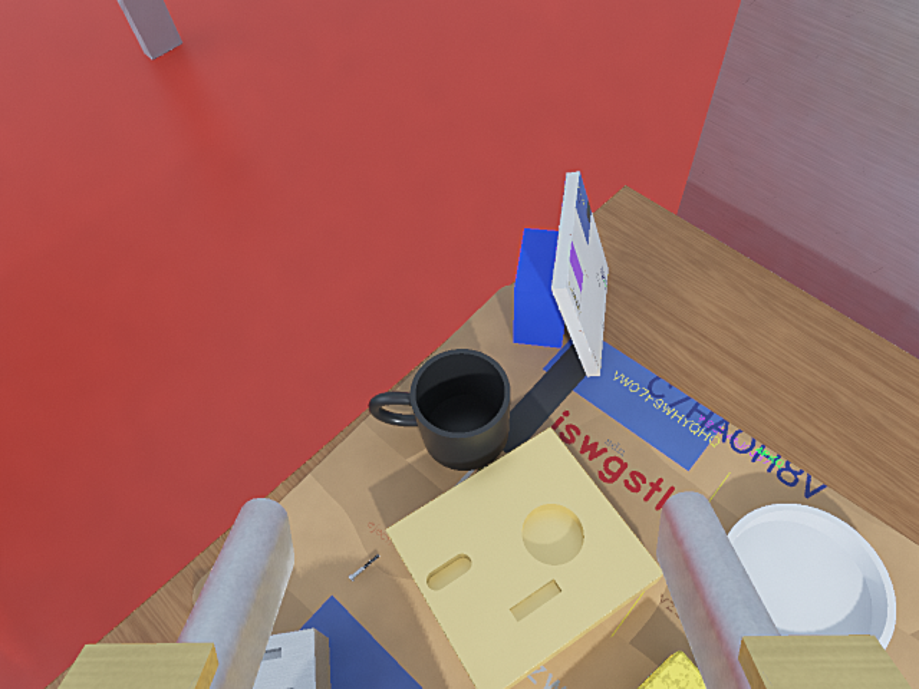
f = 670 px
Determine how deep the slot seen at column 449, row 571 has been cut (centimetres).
1.2
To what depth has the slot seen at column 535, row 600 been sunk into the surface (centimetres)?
0.7
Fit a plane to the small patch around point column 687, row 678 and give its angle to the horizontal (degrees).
0
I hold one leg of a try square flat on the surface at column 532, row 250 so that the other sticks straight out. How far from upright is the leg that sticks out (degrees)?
0
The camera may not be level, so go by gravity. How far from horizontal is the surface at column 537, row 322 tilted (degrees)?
90
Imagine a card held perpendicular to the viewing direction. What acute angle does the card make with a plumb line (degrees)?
58
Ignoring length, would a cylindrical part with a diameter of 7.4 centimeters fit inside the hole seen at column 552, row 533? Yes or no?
No
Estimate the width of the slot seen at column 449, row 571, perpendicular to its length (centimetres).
1.3
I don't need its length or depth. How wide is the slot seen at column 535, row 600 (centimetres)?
1.0
